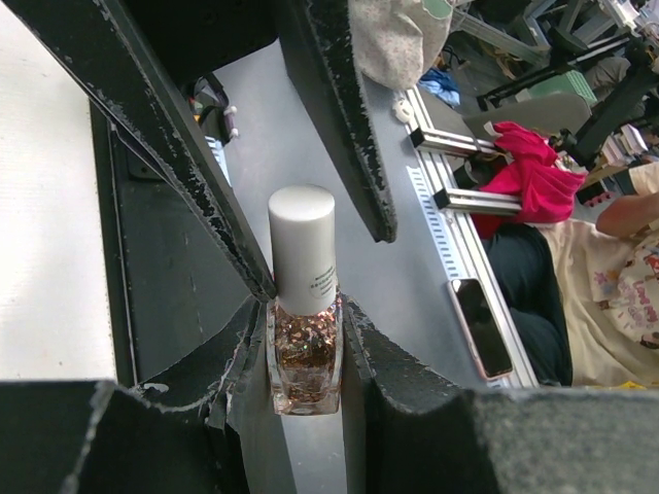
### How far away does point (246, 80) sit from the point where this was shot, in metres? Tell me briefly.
Point (246, 80) lies at roughly 0.627 m from the camera.

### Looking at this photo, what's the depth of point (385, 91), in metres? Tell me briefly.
Seen from the camera, point (385, 91) lies at a depth of 0.827 m.

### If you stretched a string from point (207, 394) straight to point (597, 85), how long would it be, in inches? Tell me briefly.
The actual distance between point (207, 394) and point (597, 85) is close to 160.6 in.

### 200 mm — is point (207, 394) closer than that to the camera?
Yes.

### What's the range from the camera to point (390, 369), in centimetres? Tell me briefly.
The depth of point (390, 369) is 8.7 cm.

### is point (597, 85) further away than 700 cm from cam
No.

